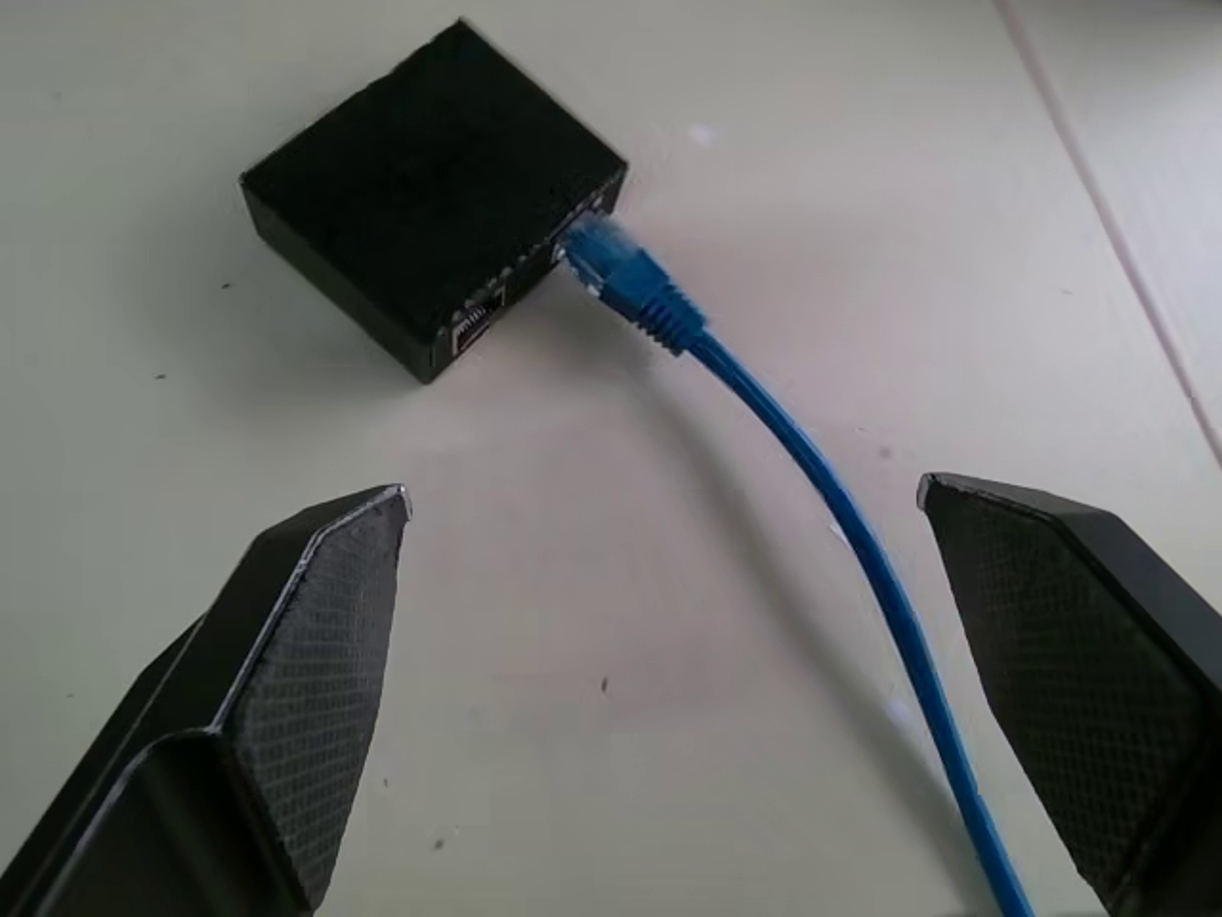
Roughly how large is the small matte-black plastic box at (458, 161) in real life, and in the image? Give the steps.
Actual span ≈ 6.0 cm
Endpoints: (324, 293), (537, 84)
Span in pixels = √((537 − 324)² + (293 − 84)²) = 298 px
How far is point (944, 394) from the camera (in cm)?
16.0
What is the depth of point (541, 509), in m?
0.138
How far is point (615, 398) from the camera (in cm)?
14.6
